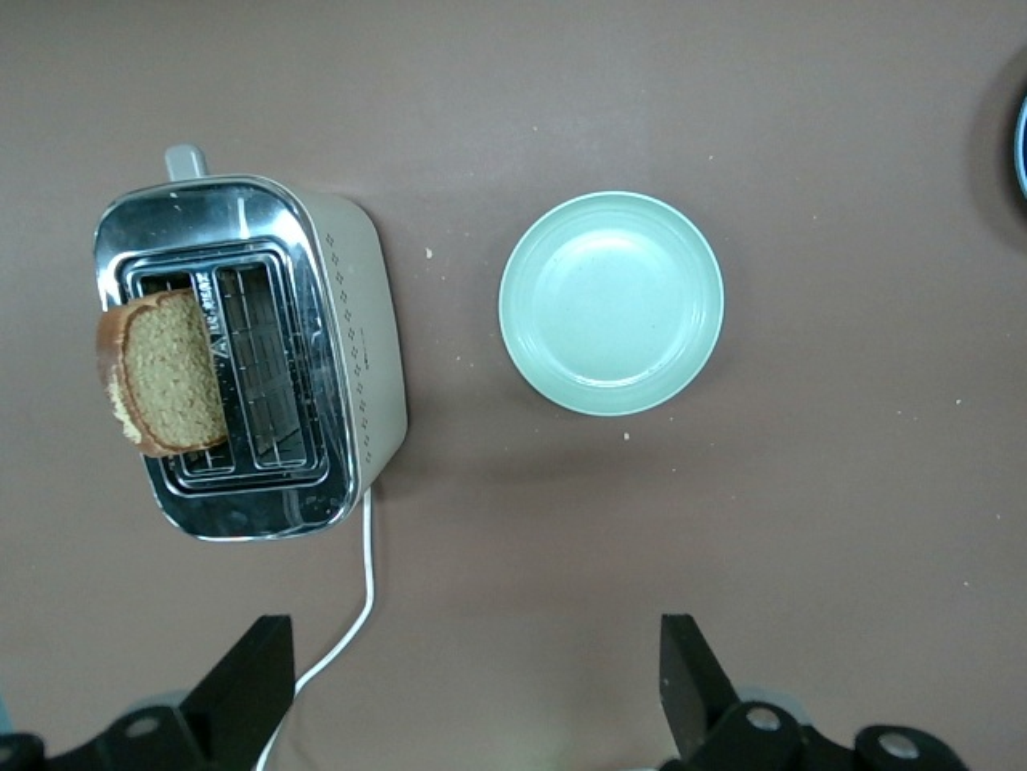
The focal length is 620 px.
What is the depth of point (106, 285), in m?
0.404
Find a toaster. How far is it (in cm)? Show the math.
Position in the image: (283, 265)
Edge pixels: (220, 176), (294, 535)
Size in the image = √((294 - 220)² + (535 - 176)²) = 367 px
Real size ≈ 24.5 cm
Distance = focal length · real size / size in the image = 620 · 24.5 / 367 = 41.4 cm
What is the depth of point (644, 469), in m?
0.610
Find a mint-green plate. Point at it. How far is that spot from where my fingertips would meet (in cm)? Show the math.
Where the fingertips would meet: pixel (479, 627), depth ≈ 16.4 cm
Mint-green plate: pixel (612, 289), depth ≈ 56.5 cm
Ahead = object depth - fingertip depth = 56.5 - 16.4 = 40.1 cm
Right of the fingertips ≈ 9.5 cm
Down from the fingertips ≈ -15.5 cm
Distance = √(ahead² + right² + down²) = √(40.1² + 9.5² + (-15.5)²) = 44.0 cm
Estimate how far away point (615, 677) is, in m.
0.663
